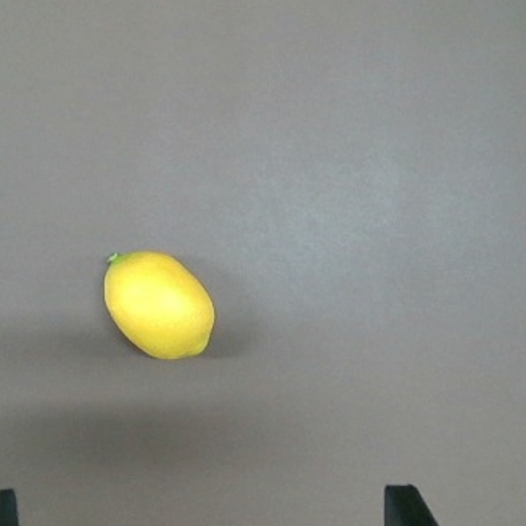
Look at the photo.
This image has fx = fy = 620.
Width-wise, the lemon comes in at 7.2cm.
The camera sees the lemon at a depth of 41.5cm.
